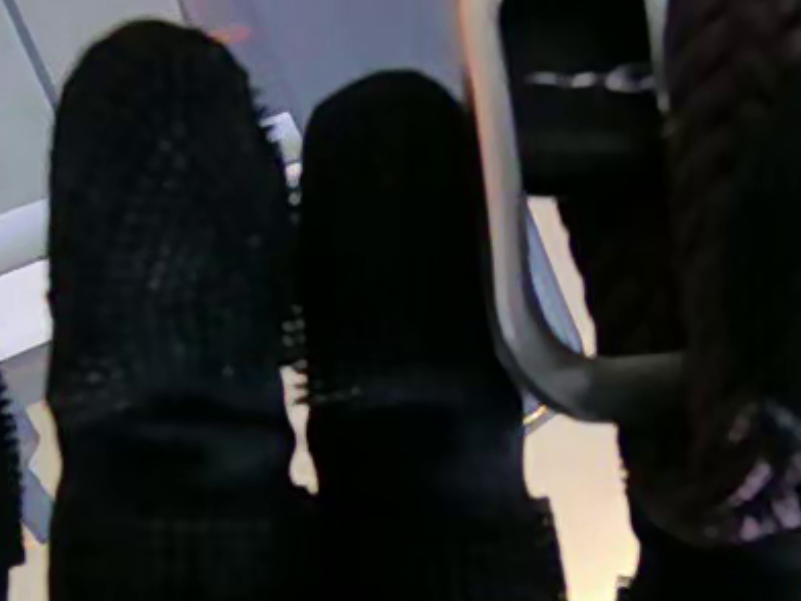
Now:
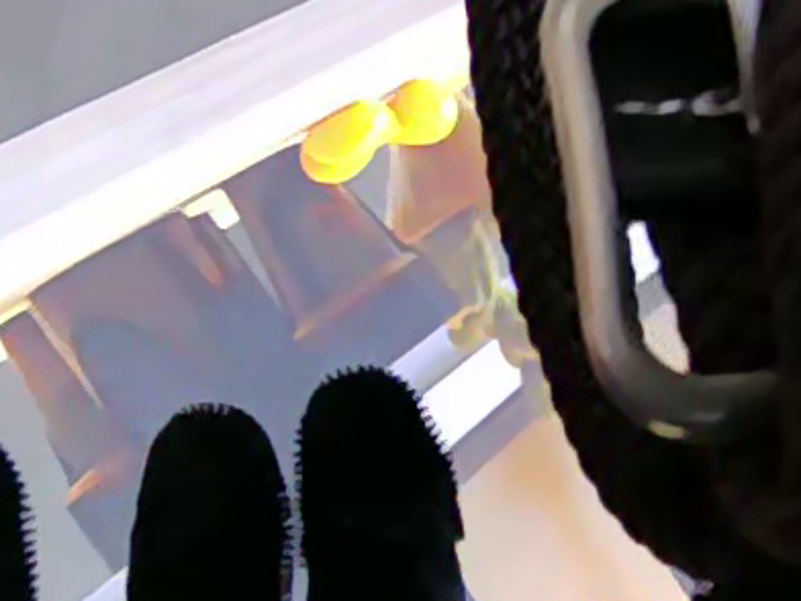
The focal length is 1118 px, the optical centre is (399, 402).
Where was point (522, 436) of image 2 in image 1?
hidden
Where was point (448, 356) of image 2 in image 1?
hidden
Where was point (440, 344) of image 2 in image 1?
hidden
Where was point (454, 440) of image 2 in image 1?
hidden
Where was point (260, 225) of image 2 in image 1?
out of view
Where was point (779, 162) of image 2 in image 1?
on the gripper
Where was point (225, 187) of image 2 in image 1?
out of view
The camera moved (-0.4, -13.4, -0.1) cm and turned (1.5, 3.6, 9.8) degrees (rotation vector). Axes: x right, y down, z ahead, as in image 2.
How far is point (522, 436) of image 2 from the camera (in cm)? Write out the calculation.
In image 1: hidden, so can't triangulate
Depth ≈ 52.0 cm
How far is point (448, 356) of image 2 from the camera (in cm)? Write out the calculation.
In image 1: hidden, so can't triangulate
Depth ≈ 50.5 cm
